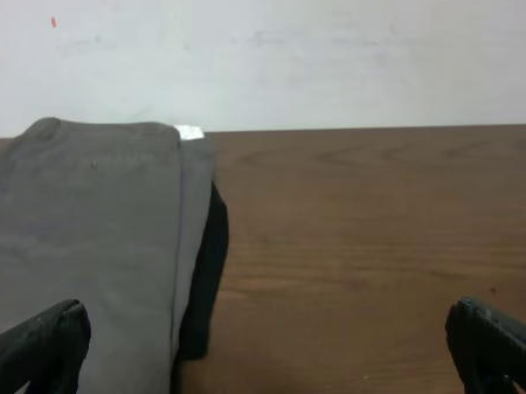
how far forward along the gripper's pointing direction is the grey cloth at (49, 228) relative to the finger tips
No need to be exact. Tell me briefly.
Estimated 9 inches.

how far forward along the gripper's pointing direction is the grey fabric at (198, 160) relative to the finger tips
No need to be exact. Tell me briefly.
Estimated 14 inches.

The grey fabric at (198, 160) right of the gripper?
no

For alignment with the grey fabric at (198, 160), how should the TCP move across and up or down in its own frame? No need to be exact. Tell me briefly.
Move the gripper 3 inches left and 4 inches down.

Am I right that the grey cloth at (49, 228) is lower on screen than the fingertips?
No.

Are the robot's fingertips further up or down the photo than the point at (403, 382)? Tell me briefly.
In the photo, the robot's fingertips appear further up.

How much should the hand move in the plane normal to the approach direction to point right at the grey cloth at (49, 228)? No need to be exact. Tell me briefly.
Go 8 inches left and 4 inches down.

